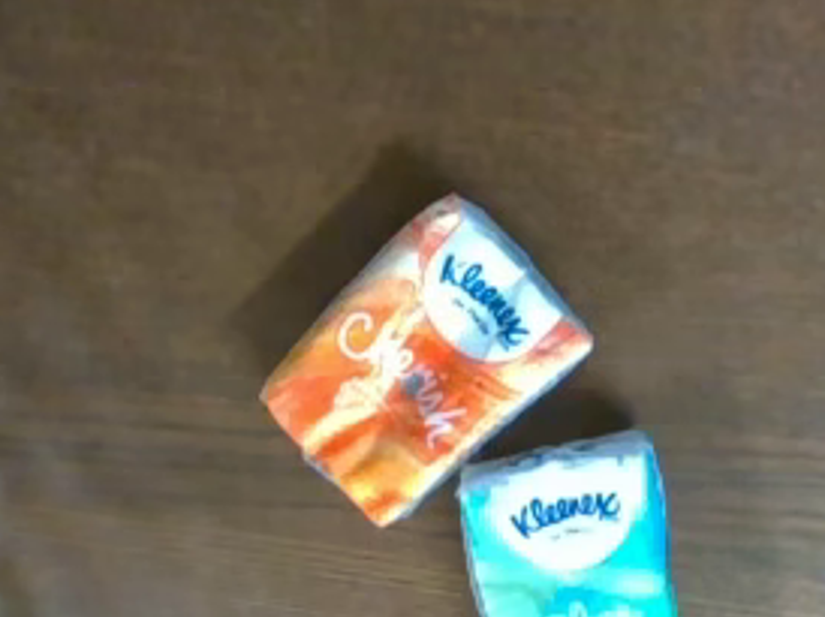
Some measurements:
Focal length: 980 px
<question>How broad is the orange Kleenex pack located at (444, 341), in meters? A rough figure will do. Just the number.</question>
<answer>0.05</answer>
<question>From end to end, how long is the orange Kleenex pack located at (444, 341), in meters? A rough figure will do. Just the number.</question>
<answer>0.08</answer>
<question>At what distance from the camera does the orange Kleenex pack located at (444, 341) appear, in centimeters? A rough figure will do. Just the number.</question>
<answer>25</answer>
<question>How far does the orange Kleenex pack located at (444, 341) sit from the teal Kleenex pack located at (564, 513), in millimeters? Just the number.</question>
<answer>54</answer>
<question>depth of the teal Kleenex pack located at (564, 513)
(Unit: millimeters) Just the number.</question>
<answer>251</answer>
